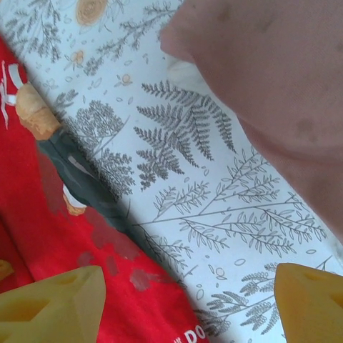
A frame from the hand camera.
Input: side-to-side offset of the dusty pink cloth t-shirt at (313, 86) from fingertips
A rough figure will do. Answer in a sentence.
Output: The arm's lateral step to align the jaws with the dusty pink cloth t-shirt at (313, 86) is 2 inches to the right.
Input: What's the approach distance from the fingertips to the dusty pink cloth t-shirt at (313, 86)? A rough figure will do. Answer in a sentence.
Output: Along where the gripper points, the separation between its tips and the dusty pink cloth t-shirt at (313, 86) is 2 inches.
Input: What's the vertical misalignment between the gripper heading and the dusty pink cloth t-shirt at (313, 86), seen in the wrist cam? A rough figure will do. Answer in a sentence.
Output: From the hand camera's perspective, the dusty pink cloth t-shirt at (313, 86) is offset from the gripper centerline by 2 inches up.
